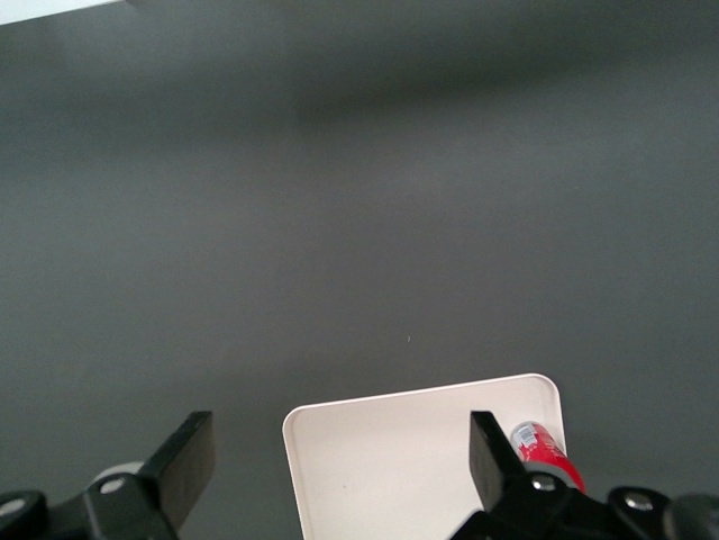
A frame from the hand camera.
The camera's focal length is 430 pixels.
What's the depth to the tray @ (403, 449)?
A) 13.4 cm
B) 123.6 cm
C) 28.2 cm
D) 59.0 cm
D
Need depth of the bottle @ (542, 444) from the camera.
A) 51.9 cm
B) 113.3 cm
A
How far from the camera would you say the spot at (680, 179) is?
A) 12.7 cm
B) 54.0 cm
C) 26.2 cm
B
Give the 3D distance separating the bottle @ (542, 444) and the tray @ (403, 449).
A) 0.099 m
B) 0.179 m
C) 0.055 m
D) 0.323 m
B
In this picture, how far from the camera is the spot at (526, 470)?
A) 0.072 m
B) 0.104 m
B
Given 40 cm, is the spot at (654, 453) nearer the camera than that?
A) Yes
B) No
B
